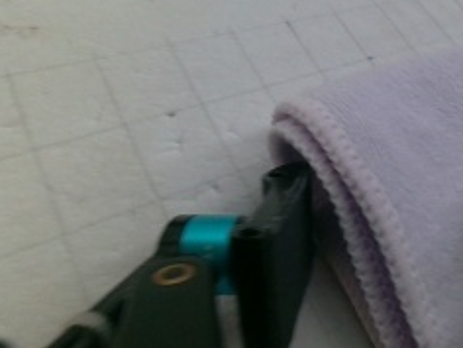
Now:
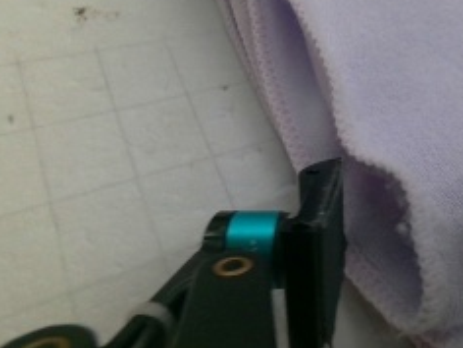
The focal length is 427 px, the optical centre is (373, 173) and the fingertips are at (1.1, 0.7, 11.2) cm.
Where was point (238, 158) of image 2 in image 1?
[190, 199]
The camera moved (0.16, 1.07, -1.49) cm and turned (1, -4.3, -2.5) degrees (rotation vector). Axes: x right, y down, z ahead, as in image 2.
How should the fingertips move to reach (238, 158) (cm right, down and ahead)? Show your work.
Match in image 1: (190, 199)
Lens distortion: small
With the camera's turn undone = (190, 199) rotated by (-1, 4.3, 2.5) degrees = (226, 199)
Parallax in y = 199 - 158 = 41 px
Pixels from centre = 199 - 173 = 26 px
Depth = (focal length * move down - pixels from centre * move ahead) / parallax = (427 * 1.07 - 26 * (-1.49)) / 41 = (456.89 - (-38.74)) / 41 = 495.63 / 41 = 12.1 cm
Right of the camera = (x - centre x) * depth / focal length = (238 - 373) * 12.1 / 427 = -3.8 cm
Down from the camera = (y - centre y) * depth / focal length = (158 - 173) * 12.1 / 427 = -0.4 cm
Offset = (right, down, depth) - fingertips = (-3.8, -0.4, 12.1) - (1.1, 0.7, 11.2) = (-4.9, -1.1, 0.9) cm
Would the fingertips close on that exact spot? maybe
